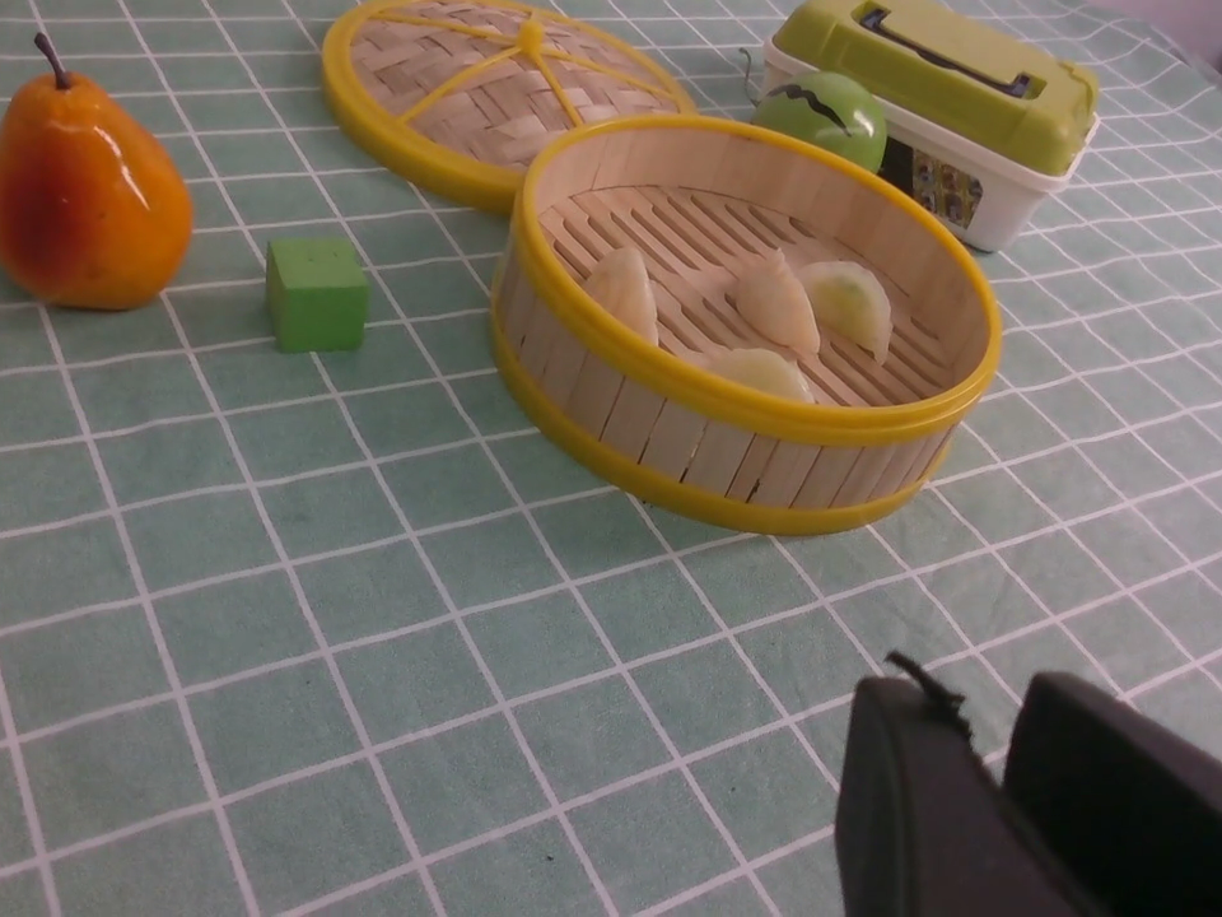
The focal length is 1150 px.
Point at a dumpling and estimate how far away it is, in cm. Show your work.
Location: (845, 291)
Endpoints: (804, 268), (891, 328)
Apparent size = √((891 − 804)² + (328 − 268)²) = 106 px
True size ≈ 5.1 cm
Depth = focal length × true size ÷ apparent size = 1150 × 5.1 ÷ 106 = 55.3 cm
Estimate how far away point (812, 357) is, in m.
0.53
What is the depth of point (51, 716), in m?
0.35
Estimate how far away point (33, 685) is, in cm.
35.6
